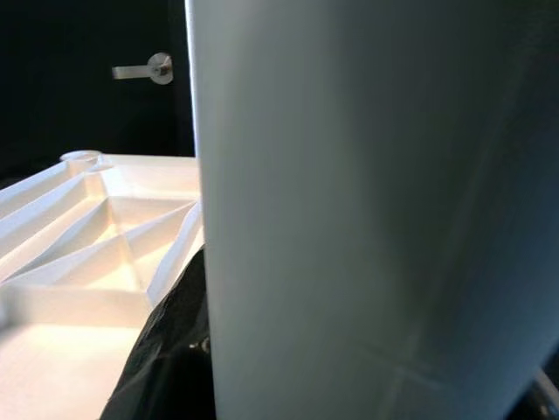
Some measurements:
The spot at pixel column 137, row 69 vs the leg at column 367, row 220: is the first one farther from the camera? Yes
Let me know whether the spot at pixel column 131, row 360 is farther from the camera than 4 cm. Yes
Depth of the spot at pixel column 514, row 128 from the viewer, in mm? ~44 mm
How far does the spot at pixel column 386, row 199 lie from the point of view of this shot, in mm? ~51 mm
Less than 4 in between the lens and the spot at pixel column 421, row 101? Yes
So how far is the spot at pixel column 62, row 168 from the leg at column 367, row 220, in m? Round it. ~0.50 m
